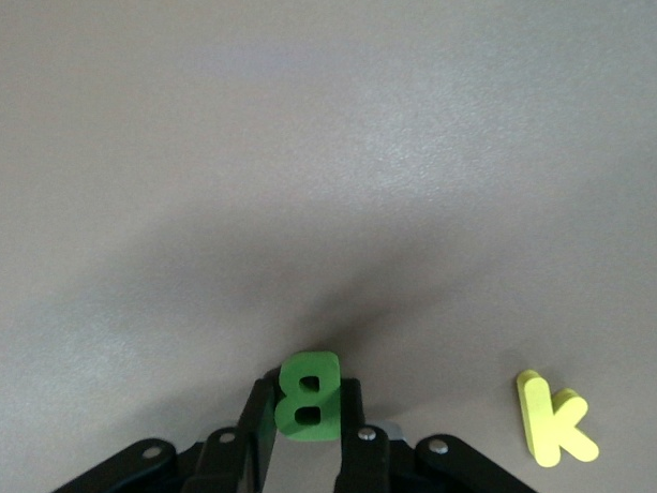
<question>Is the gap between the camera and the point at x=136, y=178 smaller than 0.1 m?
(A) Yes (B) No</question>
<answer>B</answer>
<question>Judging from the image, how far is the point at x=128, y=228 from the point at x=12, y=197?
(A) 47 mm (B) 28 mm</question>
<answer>A</answer>
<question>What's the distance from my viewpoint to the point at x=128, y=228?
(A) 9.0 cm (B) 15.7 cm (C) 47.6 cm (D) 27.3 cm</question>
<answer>B</answer>
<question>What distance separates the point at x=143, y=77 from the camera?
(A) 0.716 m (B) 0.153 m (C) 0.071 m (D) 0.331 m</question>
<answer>B</answer>
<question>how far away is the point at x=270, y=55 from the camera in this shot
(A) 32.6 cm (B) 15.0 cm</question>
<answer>B</answer>
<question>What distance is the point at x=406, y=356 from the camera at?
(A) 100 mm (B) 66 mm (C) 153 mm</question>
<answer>C</answer>
